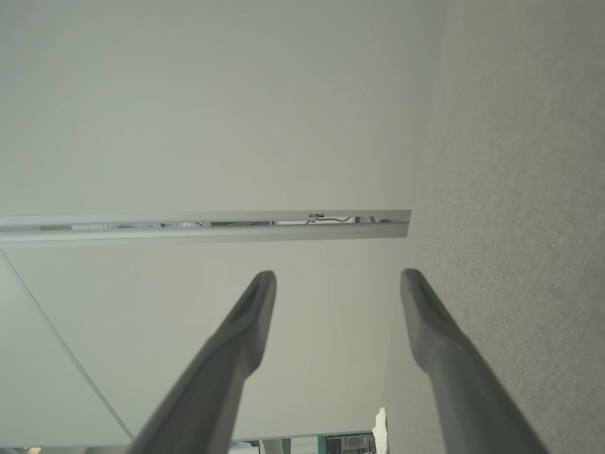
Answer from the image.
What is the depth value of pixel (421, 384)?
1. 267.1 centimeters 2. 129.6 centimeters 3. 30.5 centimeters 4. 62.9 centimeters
3. 30.5 centimeters
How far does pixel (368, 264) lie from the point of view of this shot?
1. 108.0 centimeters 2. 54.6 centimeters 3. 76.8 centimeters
3. 76.8 centimeters
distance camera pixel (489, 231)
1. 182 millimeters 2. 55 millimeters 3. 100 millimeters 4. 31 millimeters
1. 182 millimeters
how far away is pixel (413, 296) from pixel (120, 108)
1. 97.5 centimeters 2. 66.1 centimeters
2. 66.1 centimeters
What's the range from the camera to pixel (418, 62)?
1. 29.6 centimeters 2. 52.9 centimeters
2. 52.9 centimeters
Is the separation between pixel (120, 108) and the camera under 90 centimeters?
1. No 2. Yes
2. Yes
